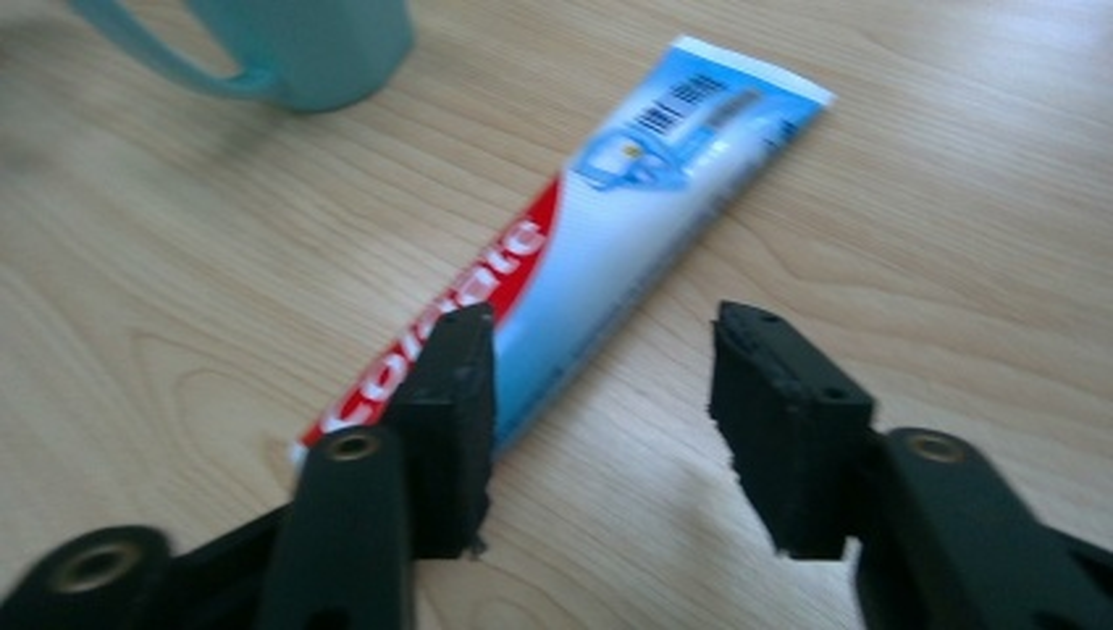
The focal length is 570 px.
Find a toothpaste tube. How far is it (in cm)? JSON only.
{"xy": [717, 111], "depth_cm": 17.5}
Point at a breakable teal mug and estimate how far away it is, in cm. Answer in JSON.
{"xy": [318, 51], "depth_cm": 20.6}
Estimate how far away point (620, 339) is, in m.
0.165
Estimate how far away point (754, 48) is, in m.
0.214
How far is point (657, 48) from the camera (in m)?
0.222
